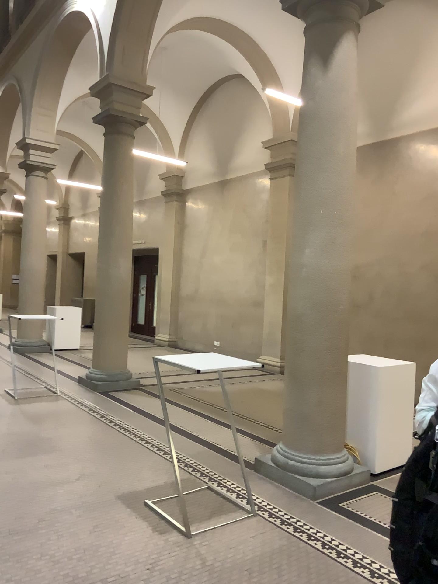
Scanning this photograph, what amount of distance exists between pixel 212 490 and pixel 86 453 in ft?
4.31

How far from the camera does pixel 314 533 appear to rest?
327cm

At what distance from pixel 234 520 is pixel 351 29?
4023mm

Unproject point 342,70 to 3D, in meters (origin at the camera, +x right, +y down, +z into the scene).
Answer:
(1.04, -1.80, 4.08)

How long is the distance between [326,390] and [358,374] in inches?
23.5

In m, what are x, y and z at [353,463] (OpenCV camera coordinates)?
(1.18, 1.55, 4.24)

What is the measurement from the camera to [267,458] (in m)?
4.25

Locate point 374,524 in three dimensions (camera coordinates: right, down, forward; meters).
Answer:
(1.10, 1.69, 3.44)

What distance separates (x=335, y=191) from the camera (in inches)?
158

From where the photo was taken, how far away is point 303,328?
4137 mm

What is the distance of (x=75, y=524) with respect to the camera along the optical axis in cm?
321

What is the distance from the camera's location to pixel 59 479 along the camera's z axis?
3.90 metres

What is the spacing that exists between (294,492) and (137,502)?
1.24m

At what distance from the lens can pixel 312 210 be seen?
4125 millimetres

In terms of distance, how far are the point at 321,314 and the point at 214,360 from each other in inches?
42.7

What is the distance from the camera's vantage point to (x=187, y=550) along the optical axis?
301 cm

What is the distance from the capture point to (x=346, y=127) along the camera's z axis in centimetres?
406
